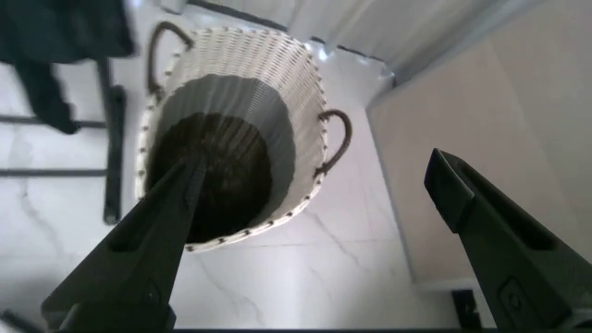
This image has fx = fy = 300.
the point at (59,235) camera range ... 28.1 inches
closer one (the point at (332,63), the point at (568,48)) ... The point at (568,48)
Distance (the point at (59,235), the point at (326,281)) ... 29.4 inches
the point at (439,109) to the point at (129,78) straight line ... 41.6 inches
